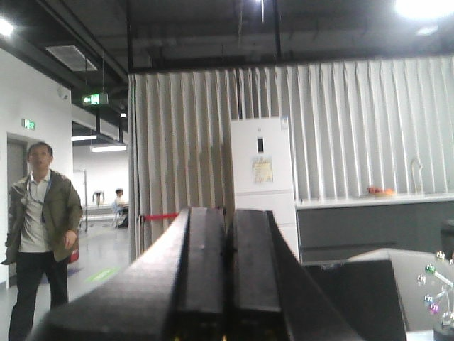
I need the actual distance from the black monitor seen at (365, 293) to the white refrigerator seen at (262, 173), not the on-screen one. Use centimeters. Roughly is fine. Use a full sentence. The direct distance between the black monitor seen at (365, 293) and the white refrigerator seen at (262, 173) works out to 268 cm.
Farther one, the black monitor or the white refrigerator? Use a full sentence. Given the black monitor and the white refrigerator, the farther one from the lens is the white refrigerator.
